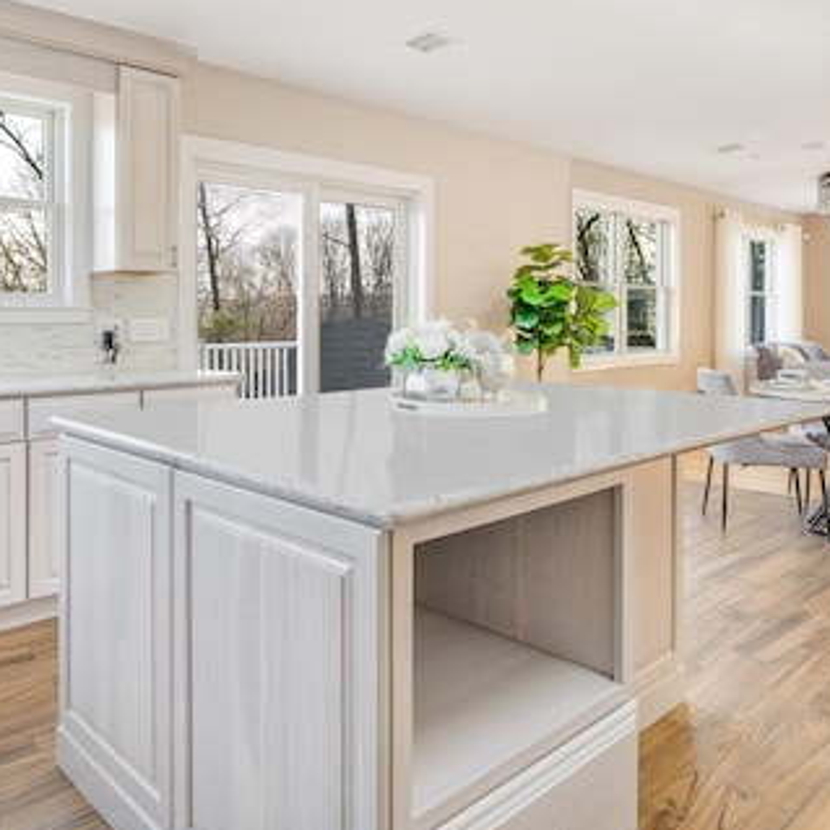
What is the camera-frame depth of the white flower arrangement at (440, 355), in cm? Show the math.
Opposite edges: (383, 360), (514, 360)
Physical span parallel to the image plane ~ 36.0 cm
Span in pixels = 514 - 383 = 131 px
Focal length ~ 760 px
Distance = focal length * physical span / span in pixels = 760 * 36.0 / 131 = 208.9 cm
